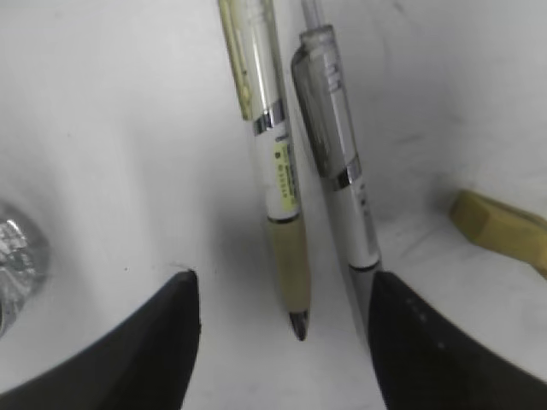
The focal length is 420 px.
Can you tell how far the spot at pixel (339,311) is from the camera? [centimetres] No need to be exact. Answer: The spot at pixel (339,311) sits about 17 cm away.
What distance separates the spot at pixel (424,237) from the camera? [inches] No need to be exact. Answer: That's 6 in.
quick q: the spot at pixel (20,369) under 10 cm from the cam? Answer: no
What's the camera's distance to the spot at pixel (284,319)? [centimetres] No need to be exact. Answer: That's 17 cm.
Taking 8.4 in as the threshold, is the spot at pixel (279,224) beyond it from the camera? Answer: no
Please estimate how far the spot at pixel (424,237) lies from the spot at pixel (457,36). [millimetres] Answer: 70 mm or so.
